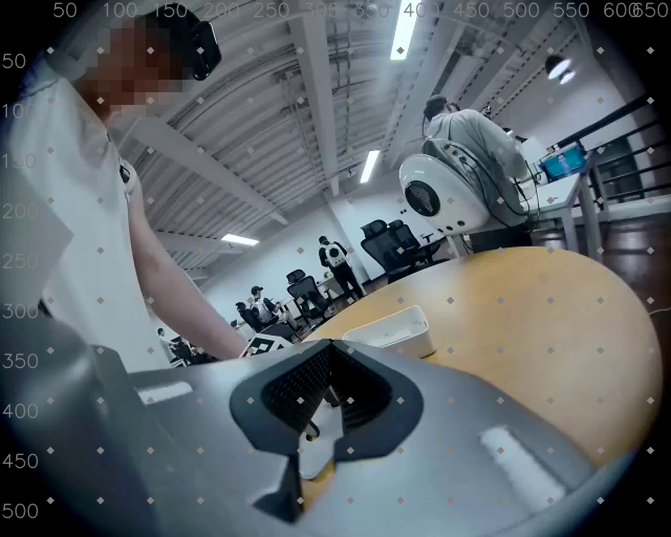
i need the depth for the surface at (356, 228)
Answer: That's 415cm.
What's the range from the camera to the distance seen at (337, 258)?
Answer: About 278cm.
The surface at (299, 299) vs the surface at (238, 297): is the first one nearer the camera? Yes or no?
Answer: Yes
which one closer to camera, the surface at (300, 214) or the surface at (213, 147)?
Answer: The surface at (213, 147) is closer.
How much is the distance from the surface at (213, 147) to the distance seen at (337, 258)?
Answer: Just about 242cm.
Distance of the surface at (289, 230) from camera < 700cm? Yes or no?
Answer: Yes
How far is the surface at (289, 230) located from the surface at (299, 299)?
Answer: 235cm or so.
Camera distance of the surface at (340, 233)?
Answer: I'd say 422cm.
